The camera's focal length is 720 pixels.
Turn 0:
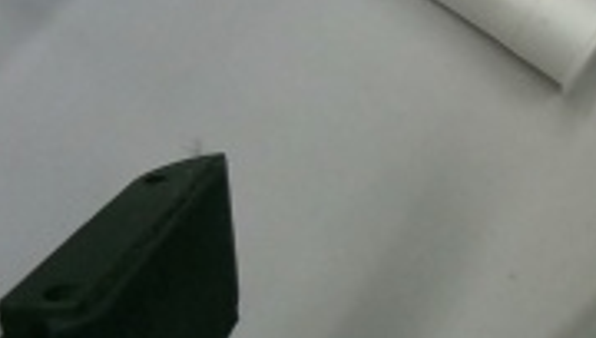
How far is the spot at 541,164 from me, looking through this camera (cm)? 17.6cm.
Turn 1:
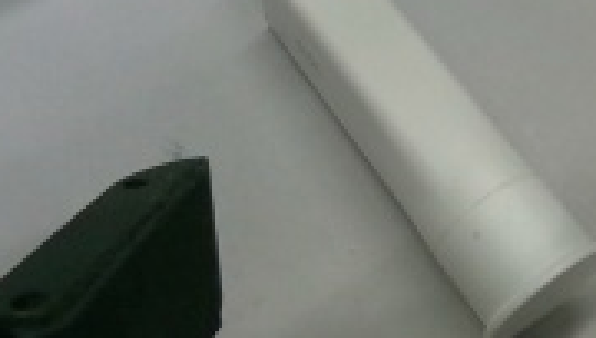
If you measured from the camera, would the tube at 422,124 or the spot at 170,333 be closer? The spot at 170,333.
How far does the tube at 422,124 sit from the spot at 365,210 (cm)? 2.5cm.
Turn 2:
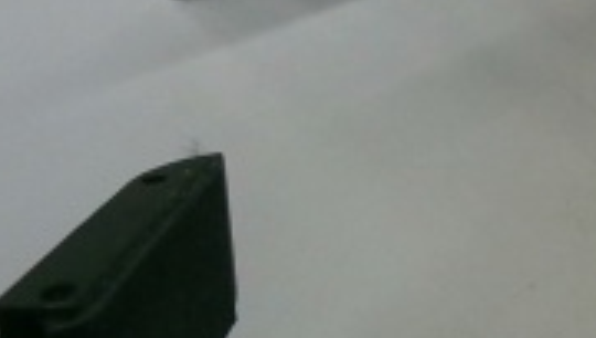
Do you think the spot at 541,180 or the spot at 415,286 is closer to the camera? The spot at 415,286.
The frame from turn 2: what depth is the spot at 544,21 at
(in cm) 29.2cm.
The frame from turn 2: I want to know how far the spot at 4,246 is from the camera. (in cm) 19.2cm.
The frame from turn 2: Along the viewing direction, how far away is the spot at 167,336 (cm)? 8.1cm.
